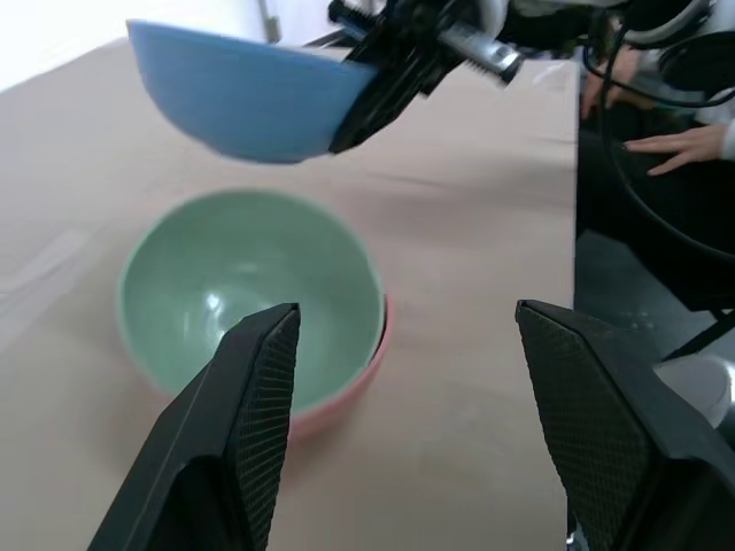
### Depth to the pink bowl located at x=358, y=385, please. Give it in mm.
The depth is 237 mm.

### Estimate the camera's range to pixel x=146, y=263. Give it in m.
0.240 m or so.

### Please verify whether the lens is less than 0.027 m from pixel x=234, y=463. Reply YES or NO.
NO

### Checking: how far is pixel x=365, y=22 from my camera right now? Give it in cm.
I'd estimate 24.5 cm.

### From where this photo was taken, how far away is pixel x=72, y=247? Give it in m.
0.376 m.

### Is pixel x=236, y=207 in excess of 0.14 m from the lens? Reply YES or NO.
YES

